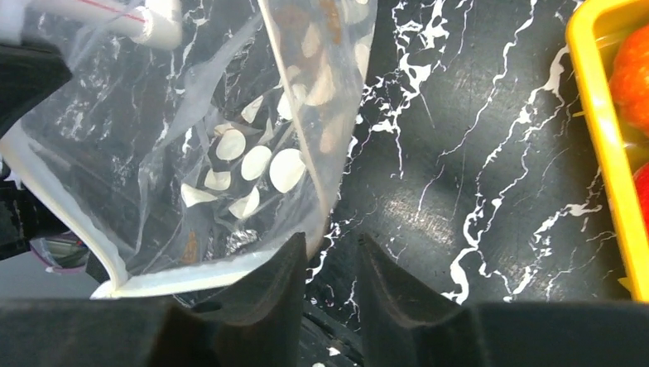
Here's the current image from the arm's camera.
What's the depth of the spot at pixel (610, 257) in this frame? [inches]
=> It's about 10.2 inches away.
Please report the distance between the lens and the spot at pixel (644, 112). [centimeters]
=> The camera is 20.6 centimeters from the spot at pixel (644, 112).
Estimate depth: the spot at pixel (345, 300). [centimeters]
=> I'd estimate 34.7 centimeters.
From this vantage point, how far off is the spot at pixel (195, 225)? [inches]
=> 15.6 inches, roughly.
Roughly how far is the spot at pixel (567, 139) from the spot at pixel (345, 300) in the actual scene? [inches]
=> Roughly 9.2 inches.
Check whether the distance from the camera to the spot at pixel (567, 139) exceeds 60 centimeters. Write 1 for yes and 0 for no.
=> 0
